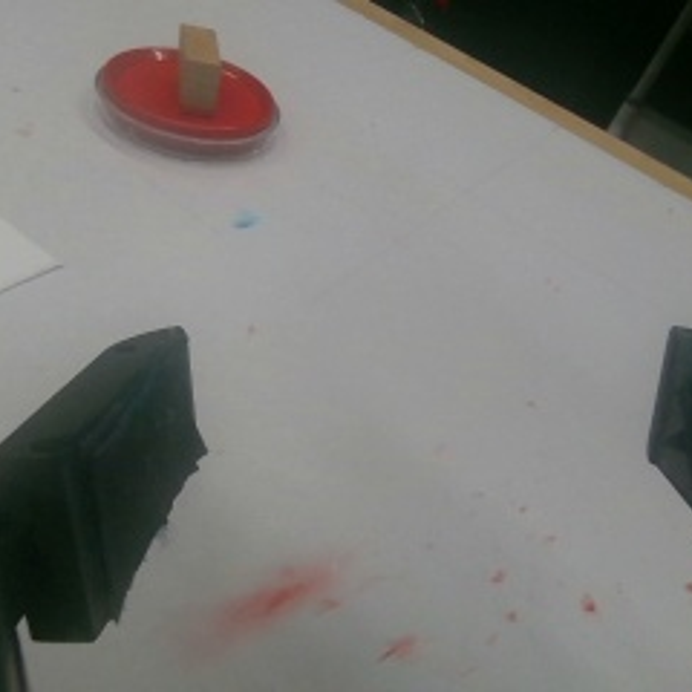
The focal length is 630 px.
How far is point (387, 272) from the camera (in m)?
0.254
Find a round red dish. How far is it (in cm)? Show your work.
Position in the image: (139, 76)
Opposite edges: (96, 79), (274, 126)
Size in the image = √((274 − 96)² + (126 − 79)²) = 184 px
Real size ≈ 7.7 cm
Depth = focal length × real size ÷ size in the image = 630 × 7.7 ÷ 184 = 26.4 cm
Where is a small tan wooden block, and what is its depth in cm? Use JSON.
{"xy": [197, 38], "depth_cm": 26.7}
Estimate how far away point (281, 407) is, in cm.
19.0
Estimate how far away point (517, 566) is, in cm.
17.6
